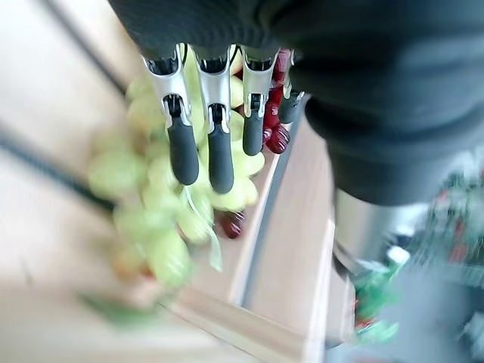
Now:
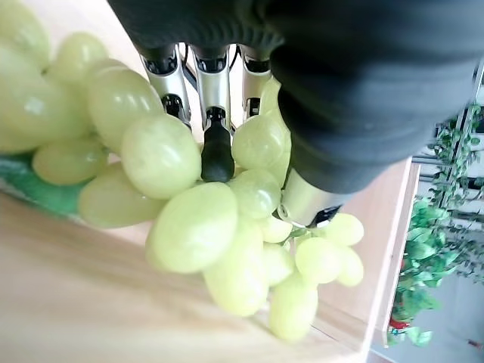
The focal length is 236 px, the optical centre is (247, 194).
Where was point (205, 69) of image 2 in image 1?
on the gripper
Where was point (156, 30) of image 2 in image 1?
on the gripper
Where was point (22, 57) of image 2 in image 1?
out of view
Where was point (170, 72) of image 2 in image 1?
on the gripper
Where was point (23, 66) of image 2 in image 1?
out of view
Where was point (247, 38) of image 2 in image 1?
on the gripper
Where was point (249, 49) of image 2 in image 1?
on the gripper
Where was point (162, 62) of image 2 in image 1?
on the gripper
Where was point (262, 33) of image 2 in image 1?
on the gripper
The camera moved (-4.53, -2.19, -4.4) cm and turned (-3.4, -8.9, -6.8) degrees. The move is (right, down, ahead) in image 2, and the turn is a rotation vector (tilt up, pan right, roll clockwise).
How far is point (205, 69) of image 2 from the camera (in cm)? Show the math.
Same point in image 1: it moves with the camera, so can't triangulate
Depth ≈ 11.7 cm
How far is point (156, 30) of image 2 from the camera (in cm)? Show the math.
Same point in image 1: it moves with the camera, so can't triangulate
Depth ≈ 7.4 cm
